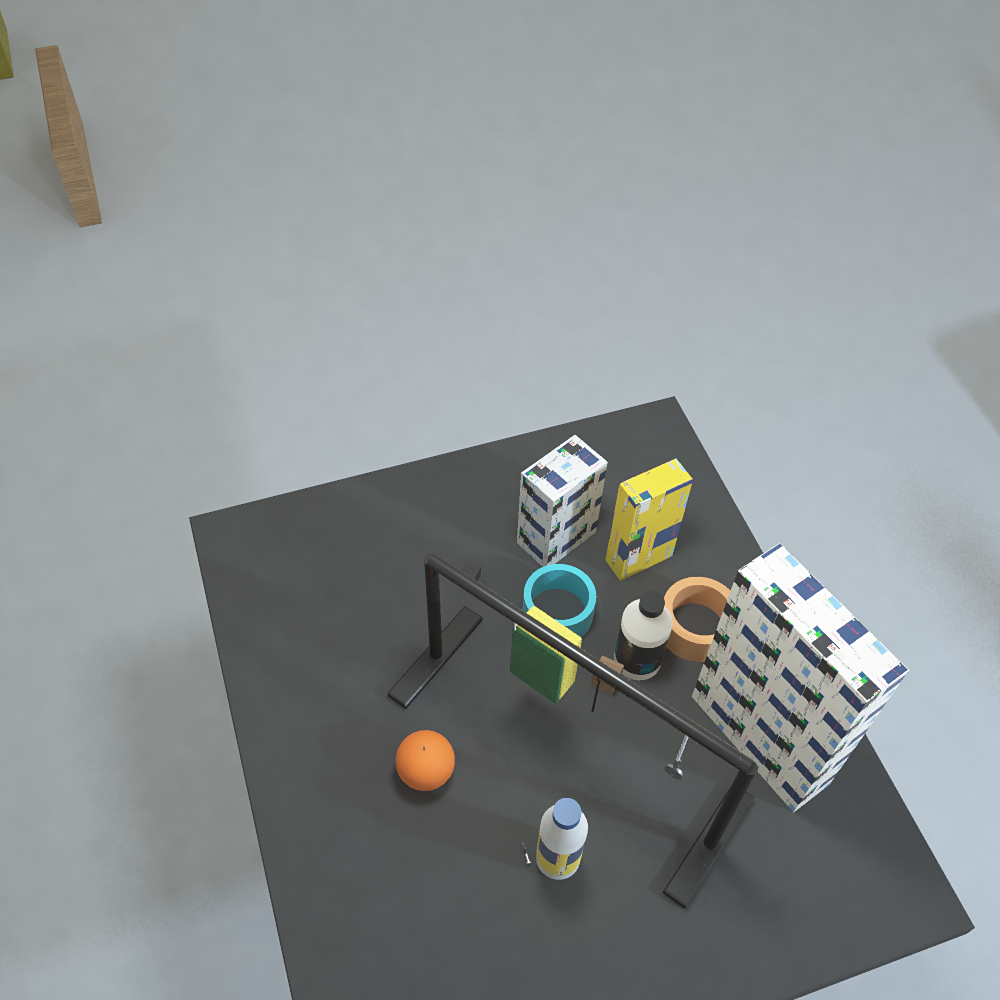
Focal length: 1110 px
Q1. How far is the box near (647,518) from me, looking through this camera? Reply in plain English.
A1. I'd say 141 centimeters.

Q2. Is the surface at (201,530) further away from the camera than the surface at (879,638)?
A2. No

Q3. camera to the surface at (551,468) distance pls
Reply in plain English.
A3. The camera is 142 centimeters from the surface at (551,468).

Q4. Work out how far the surface at (406,699) is from the camera's viewpoint. Reply in plain English.
A4. Estimated at 139 centimeters.

Q5. the depth at the surface at (546,484)? Reply in plain English.
A5. 140 centimeters.

Q6. Give me the range from the camera to the surface at (771,751). Reply in plain English.
A6. About 130 centimeters.

Q7. The surface at (923,694) is how far from the camera? Reply in plain English.
A7. Roughly 222 centimeters.

